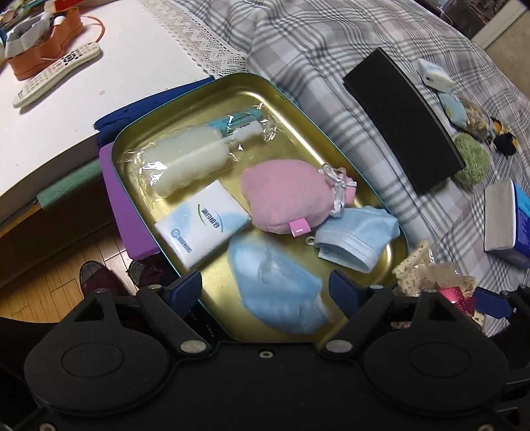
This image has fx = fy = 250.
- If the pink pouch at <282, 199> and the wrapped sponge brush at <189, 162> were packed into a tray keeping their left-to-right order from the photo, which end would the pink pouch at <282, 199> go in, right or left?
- right
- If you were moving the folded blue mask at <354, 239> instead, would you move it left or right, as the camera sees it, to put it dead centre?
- left
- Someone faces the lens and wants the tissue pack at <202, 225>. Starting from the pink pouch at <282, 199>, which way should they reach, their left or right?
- right
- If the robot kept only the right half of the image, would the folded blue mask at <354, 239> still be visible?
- yes
